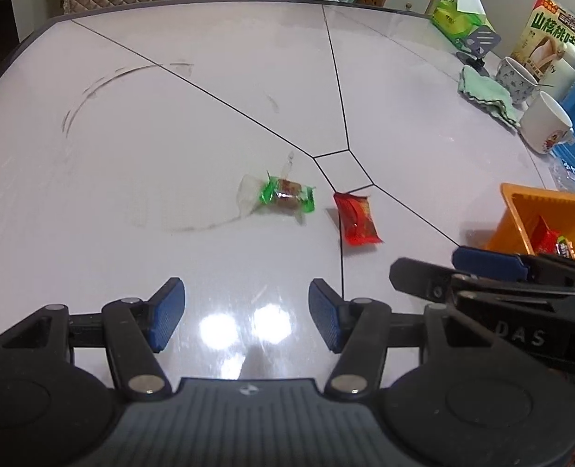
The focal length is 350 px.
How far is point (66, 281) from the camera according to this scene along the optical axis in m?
0.196

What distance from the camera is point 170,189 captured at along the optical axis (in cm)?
25.5

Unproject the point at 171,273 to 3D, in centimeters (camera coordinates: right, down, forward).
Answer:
(-7.8, 2.8, 22.4)

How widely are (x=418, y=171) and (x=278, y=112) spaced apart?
0.530ft

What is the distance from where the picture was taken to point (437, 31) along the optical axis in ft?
2.122

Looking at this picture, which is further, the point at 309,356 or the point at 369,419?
the point at 309,356

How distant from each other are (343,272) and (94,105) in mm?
271

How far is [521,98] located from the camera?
52.9 cm

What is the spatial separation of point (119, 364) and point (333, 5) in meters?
0.674

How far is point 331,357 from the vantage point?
22.6 centimetres

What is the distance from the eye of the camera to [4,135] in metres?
0.230

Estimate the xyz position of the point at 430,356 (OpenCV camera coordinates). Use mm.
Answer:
(33, 28, 71)

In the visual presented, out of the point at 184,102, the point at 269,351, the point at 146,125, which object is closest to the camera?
the point at 269,351

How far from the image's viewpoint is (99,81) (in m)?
0.293

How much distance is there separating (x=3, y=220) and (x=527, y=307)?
1.072 ft

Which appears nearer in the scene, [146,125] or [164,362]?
[164,362]

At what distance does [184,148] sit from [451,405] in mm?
275

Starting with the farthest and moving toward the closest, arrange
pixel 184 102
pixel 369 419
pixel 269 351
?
1. pixel 184 102
2. pixel 269 351
3. pixel 369 419

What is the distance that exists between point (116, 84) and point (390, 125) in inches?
12.12

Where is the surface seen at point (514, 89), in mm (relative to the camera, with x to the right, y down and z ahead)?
(451, -262, 523)

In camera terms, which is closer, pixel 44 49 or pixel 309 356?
pixel 309 356

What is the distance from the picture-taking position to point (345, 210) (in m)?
0.269

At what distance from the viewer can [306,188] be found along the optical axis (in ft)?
0.890
